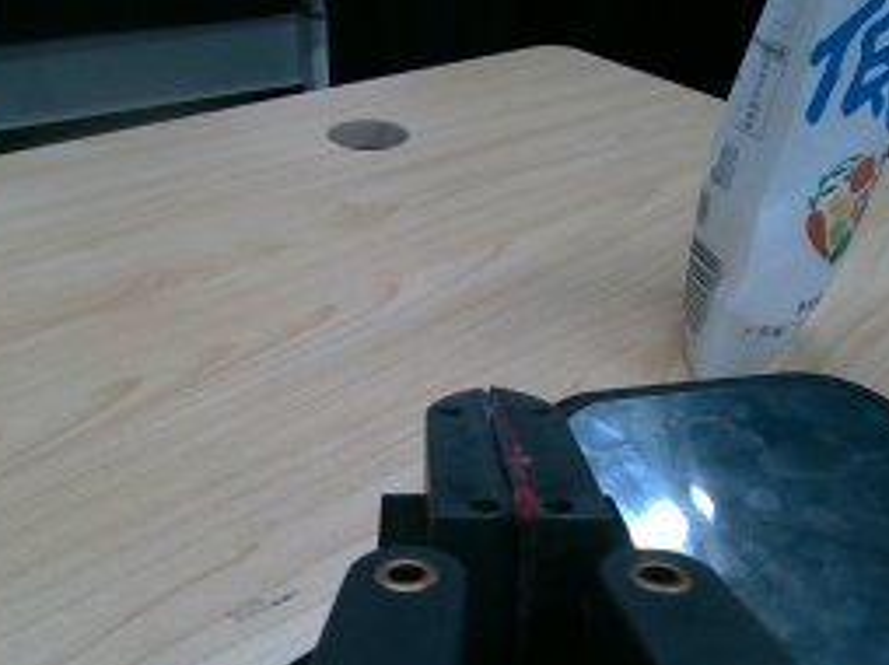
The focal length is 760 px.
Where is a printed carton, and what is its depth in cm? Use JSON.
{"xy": [806, 187], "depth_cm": 24.6}
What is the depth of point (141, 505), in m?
0.233
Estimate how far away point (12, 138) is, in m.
1.429
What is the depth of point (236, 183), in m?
0.404
